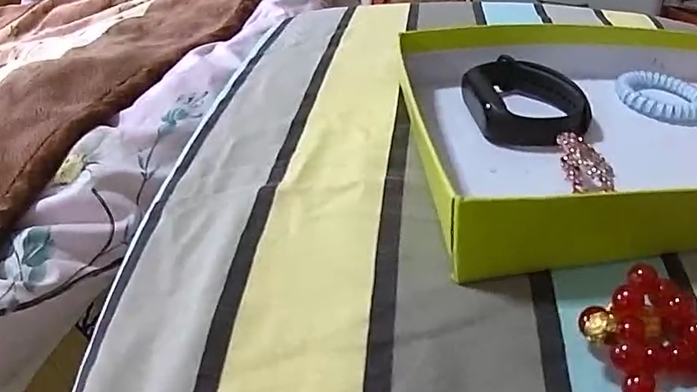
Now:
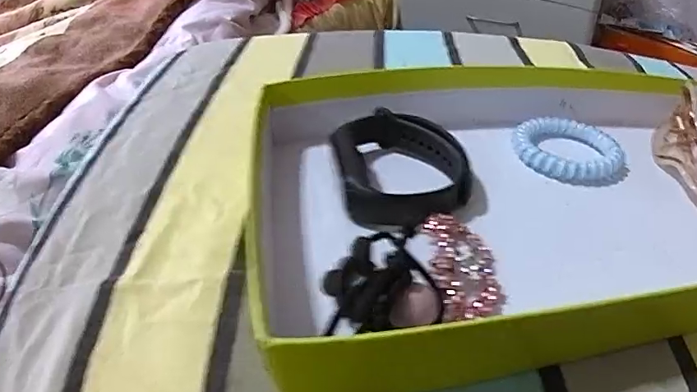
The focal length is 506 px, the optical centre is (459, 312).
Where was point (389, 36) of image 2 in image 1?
[485, 6]
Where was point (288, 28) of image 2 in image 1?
[374, 5]
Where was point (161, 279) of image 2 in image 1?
[322, 183]
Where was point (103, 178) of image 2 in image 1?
[242, 113]
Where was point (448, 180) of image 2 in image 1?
[569, 112]
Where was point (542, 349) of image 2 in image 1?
[664, 236]
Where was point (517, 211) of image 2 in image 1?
[626, 140]
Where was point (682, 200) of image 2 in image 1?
out of view
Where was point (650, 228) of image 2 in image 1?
out of view
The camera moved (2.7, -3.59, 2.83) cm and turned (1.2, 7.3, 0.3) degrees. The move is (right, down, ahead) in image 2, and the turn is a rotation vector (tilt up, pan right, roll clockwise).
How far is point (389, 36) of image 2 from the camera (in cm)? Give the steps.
In image 1: (485, 6)
Lens distortion: too large to triangulate
Depth by eye ≈ 33.8 cm
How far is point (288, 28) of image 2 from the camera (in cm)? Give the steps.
In image 1: (374, 5)
Lens distortion: too large to triangulate
Depth by eye ≈ 63.8 cm
